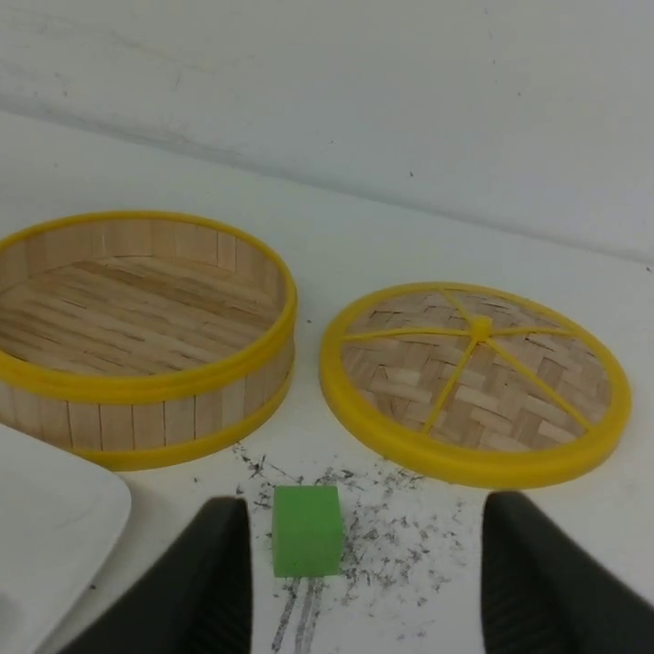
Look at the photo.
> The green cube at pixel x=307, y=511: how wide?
3.7 centimeters
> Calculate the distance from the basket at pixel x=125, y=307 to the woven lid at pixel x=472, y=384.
25.4 centimeters
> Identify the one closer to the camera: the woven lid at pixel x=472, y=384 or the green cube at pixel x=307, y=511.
the green cube
